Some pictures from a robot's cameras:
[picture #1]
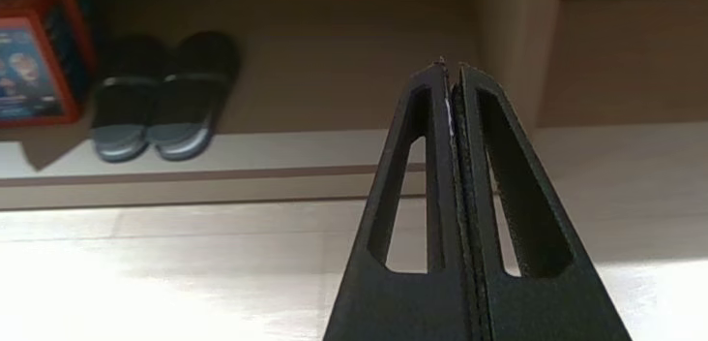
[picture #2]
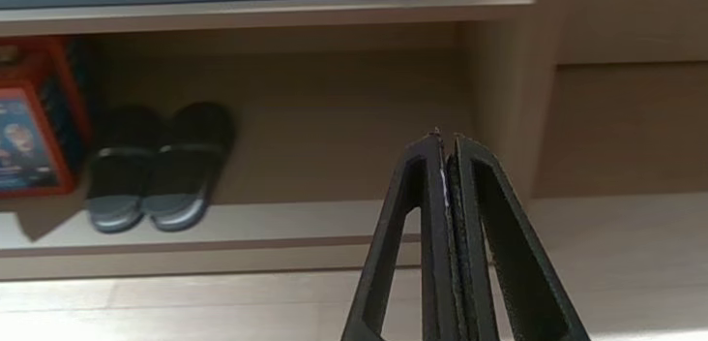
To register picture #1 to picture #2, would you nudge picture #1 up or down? Down
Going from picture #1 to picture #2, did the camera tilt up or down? Up
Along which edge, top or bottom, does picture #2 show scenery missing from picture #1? Top
